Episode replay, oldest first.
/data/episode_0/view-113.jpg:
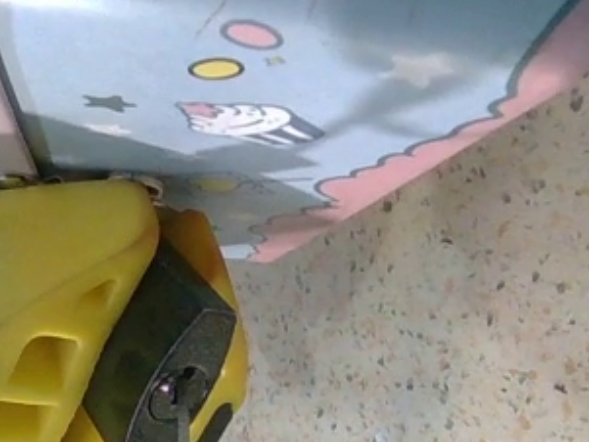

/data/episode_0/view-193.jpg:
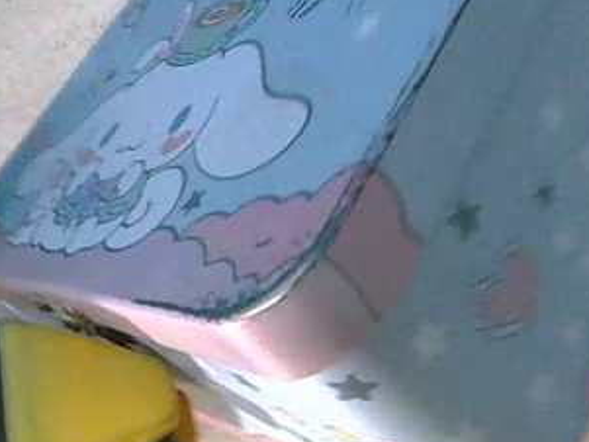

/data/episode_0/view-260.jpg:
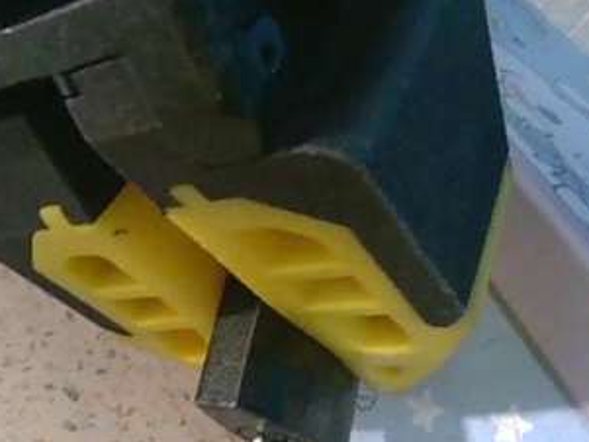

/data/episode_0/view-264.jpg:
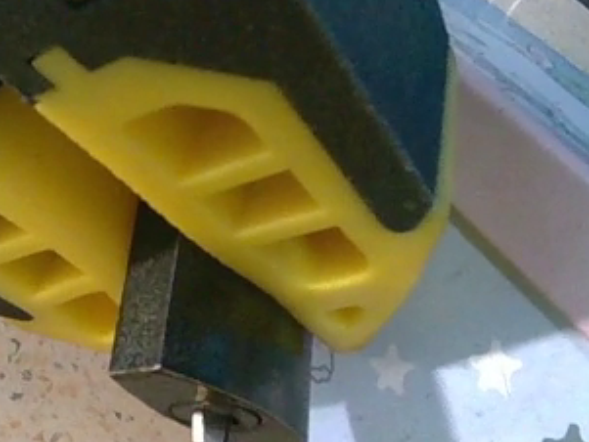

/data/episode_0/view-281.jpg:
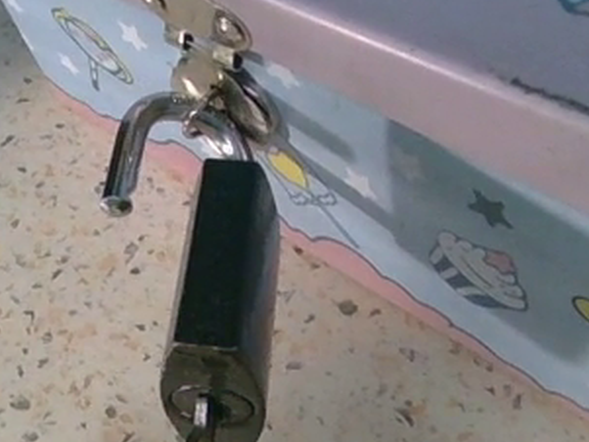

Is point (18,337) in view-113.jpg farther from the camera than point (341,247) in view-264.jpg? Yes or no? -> Yes.
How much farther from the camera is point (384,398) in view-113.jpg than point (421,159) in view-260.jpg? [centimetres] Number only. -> 12.7
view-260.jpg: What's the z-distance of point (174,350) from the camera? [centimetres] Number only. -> 12.3
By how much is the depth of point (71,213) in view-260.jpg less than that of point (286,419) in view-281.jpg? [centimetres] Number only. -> 5.4
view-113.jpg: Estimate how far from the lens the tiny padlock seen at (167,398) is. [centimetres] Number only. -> 12.1
